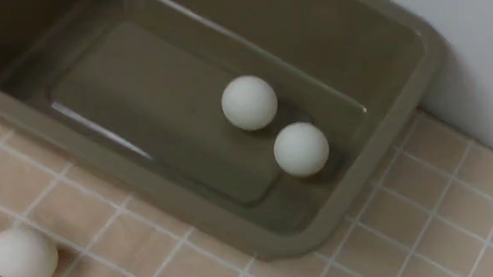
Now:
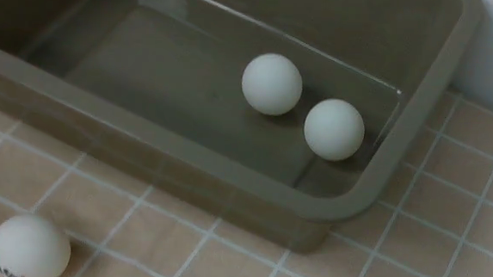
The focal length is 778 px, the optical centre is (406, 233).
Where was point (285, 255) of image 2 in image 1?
[250, 262]
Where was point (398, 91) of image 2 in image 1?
[365, 109]
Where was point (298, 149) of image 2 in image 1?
[269, 163]
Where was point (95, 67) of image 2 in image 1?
[82, 77]
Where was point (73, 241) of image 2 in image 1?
[60, 246]
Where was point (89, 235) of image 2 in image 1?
[75, 239]
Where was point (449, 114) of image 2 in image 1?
[407, 130]
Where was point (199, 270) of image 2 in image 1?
[172, 273]
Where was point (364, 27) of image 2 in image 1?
[332, 49]
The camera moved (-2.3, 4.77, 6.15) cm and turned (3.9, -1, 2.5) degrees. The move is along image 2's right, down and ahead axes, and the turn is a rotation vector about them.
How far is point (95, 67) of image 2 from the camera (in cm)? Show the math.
In image 1: (82, 77)
Lens distortion: small
With the camera's turn undone = (82, 77) rotated by (-3.9, 1, -2.5) degrees = (96, 146)
Parallax in y = 146 - 67 = 79 px
Pixels from centre = 146 - 233 = -87 px
Depth = (focal length * move down - pixels from centre * move ahead) / parallax = (778 * 4.77 - (-87) * 6.15) / 79 = (3711.06 - (-535.05)) / 79 = 4246.11 / 79 = 53.7 cm
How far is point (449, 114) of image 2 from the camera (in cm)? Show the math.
In image 1: (407, 130)
Lens distortion: small
With the camera's turn undone = (407, 130) rotated by (-3.9, 1, -2.5) degrees = (417, 183)
Parallax in y = 183 - 114 = 69 px
Pixels from centre = 183 - 233 = -50 px
Depth = (focal length * move down - pixels from centre * move ahead) / parallax = (778 * 4.77 - (-50) * 6.15) / 69 = (3711.06 - (-307.5)) / 69 = 4018.56 / 69 = 58.2 cm
